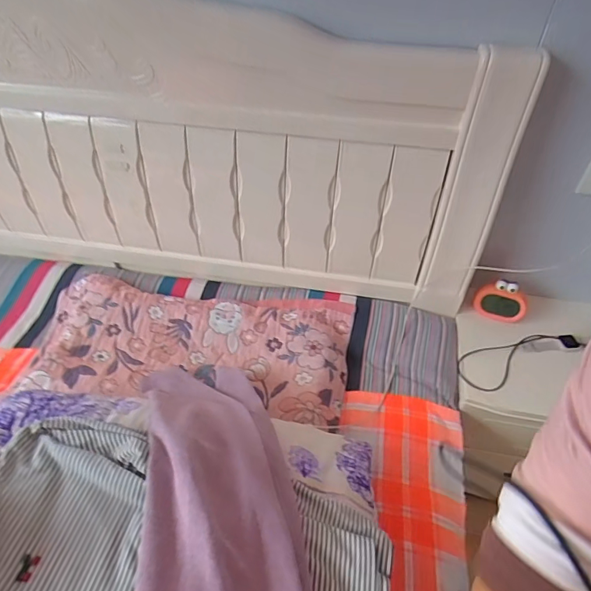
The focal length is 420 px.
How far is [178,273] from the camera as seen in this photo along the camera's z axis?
1.06 m

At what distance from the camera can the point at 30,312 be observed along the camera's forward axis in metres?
1.01

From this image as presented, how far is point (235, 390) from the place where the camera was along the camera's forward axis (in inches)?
30.91

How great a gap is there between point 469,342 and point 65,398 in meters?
0.83

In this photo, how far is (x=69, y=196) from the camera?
0.95m

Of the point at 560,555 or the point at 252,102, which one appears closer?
the point at 560,555

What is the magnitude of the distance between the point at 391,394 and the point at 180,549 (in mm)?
563

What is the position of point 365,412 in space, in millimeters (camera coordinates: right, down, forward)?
(145, 243, 883)

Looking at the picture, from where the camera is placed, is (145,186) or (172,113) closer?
(172,113)

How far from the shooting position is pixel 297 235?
930 mm

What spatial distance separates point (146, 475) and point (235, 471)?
113 millimetres

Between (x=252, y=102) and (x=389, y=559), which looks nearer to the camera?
(x=389, y=559)

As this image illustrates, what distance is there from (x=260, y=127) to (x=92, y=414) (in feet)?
1.85

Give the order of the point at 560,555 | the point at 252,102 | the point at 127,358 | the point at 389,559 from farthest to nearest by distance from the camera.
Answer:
the point at 127,358, the point at 252,102, the point at 389,559, the point at 560,555

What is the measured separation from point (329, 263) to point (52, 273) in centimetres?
70.3

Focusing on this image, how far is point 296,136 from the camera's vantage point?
0.78 m

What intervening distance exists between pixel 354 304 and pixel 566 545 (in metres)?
0.73

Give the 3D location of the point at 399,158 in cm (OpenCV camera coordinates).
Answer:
(19.6, -25.8, 80.0)

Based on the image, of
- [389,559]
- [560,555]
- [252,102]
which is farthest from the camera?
[252,102]

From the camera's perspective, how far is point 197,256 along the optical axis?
1013 mm

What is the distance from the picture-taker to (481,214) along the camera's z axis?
1.22 metres

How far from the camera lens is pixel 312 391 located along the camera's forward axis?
86.1 centimetres

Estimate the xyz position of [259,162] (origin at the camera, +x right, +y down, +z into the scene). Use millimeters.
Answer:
(-71, -259, 824)
